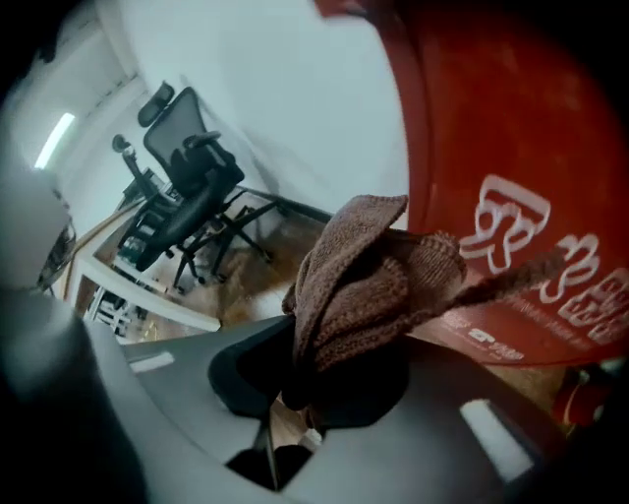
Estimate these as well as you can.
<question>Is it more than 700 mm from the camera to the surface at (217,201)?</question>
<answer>No</answer>
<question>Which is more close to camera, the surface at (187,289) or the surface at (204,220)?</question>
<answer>The surface at (204,220)</answer>
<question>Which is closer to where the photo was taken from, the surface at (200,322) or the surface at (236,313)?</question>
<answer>The surface at (200,322)</answer>
